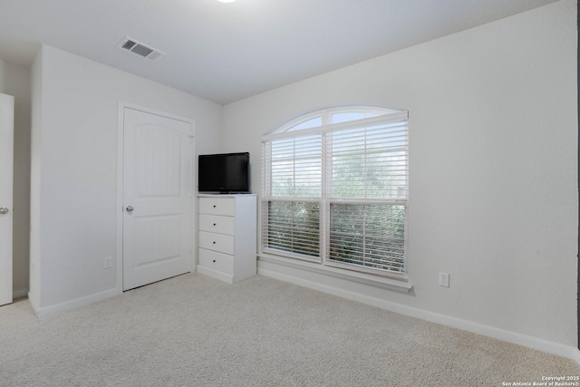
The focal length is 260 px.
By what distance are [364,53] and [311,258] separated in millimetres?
2173

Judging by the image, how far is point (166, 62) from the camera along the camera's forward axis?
2613 millimetres

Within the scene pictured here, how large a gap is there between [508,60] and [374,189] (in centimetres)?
138

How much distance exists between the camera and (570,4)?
1.75 m

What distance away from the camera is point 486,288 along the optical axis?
2.03 meters

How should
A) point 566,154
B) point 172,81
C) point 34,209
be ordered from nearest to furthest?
point 566,154 < point 34,209 < point 172,81

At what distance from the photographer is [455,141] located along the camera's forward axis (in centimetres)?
215

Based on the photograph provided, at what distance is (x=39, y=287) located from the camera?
2.29 metres

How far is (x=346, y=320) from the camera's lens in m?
2.26

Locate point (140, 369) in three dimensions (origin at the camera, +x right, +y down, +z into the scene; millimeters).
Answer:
(-913, 1077, 1613)

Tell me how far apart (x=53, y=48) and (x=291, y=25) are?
84.2 inches

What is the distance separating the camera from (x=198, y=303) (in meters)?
2.57

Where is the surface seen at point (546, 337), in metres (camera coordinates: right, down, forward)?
(1.77, 1.00, 1.82)

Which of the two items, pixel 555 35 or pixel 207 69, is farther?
pixel 207 69

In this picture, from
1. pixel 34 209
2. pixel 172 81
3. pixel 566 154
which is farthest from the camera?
pixel 172 81

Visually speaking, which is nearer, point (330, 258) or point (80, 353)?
point (80, 353)

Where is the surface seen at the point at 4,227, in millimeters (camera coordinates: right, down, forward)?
(-2666, 313, 2457)

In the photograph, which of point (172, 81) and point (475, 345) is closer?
point (475, 345)

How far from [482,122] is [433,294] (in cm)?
145

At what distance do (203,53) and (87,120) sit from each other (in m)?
1.31

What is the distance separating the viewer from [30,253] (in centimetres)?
264

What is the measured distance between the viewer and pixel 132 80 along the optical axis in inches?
115

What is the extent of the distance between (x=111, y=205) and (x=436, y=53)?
11.2 feet
